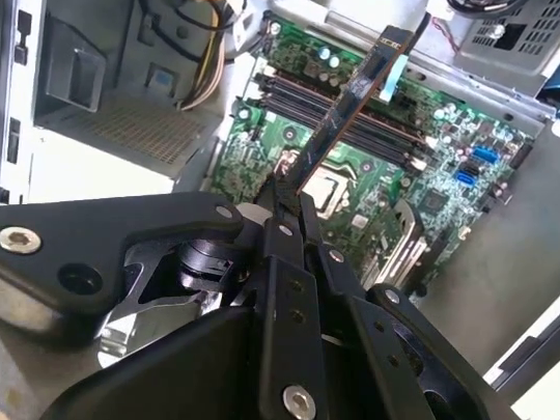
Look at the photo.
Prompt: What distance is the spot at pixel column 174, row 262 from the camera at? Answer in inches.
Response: Around 4.2 inches.

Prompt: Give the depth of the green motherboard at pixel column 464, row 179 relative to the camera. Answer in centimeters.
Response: Around 36.5 centimeters.

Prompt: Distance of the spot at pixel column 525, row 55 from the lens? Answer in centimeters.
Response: Around 23.4 centimeters.

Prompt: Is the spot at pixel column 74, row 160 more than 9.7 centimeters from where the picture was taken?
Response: Yes.

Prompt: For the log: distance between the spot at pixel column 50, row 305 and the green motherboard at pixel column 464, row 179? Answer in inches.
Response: Around 14.4 inches.

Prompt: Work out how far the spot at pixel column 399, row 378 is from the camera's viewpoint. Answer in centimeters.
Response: Around 7.8 centimeters.

